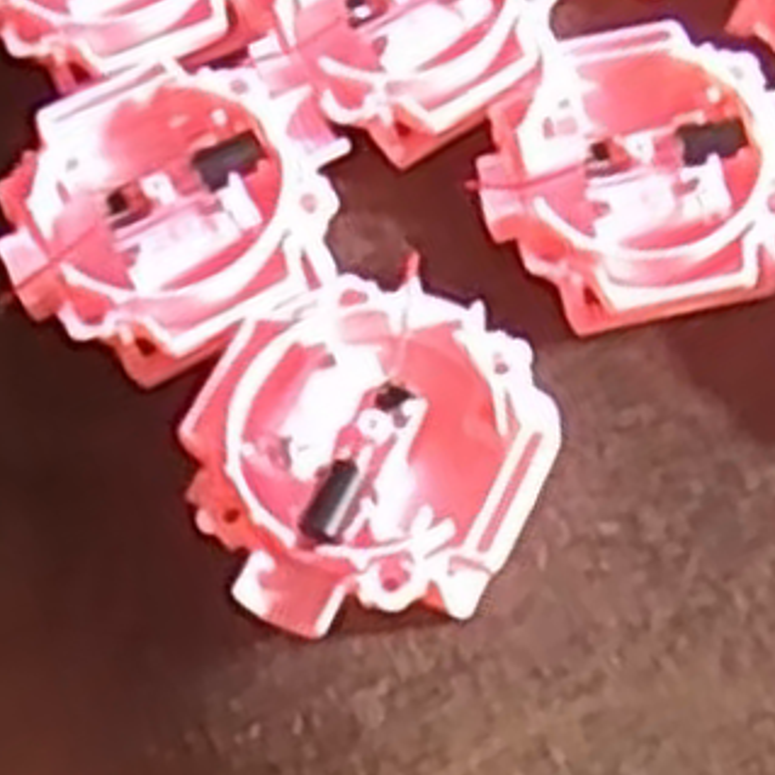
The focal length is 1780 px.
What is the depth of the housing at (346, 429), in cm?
27.3
